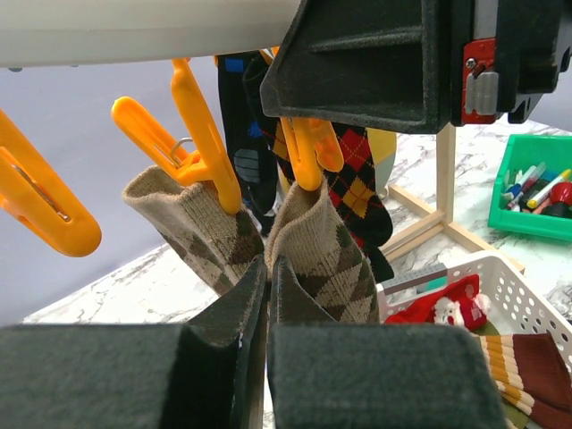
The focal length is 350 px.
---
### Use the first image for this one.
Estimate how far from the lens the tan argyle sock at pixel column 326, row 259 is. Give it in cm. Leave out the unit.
17.1

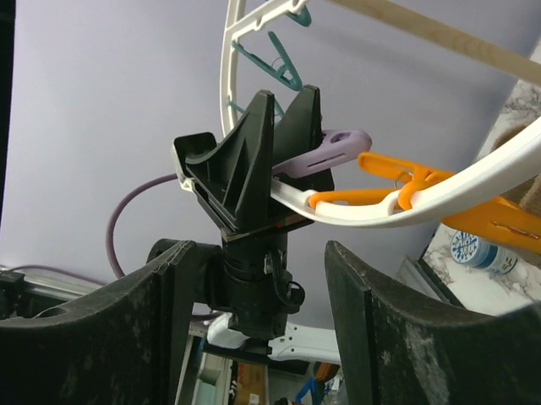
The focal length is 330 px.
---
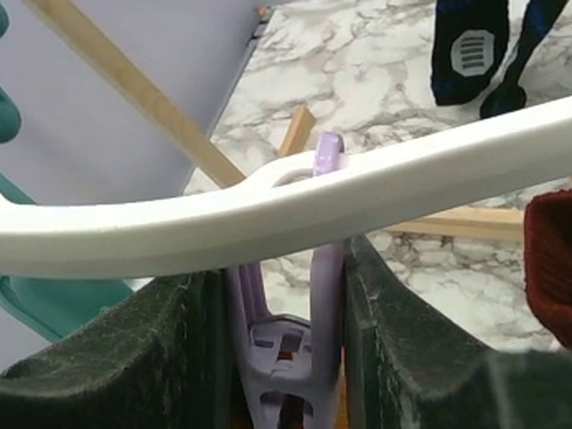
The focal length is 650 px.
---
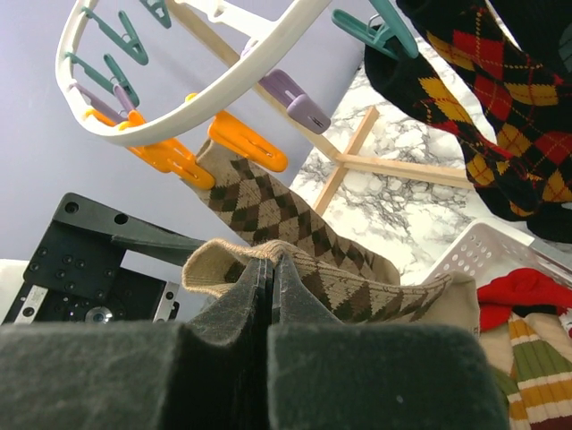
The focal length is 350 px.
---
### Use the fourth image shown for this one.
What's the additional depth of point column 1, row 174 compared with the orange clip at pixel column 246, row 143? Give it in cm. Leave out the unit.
37.0

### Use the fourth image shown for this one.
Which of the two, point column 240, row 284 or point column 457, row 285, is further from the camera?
point column 457, row 285

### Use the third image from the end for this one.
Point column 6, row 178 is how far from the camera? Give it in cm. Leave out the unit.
71.8

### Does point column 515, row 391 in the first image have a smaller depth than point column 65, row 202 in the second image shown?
yes

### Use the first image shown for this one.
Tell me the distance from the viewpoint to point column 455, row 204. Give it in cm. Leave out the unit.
61.2

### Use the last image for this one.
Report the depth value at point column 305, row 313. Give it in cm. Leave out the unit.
8.2

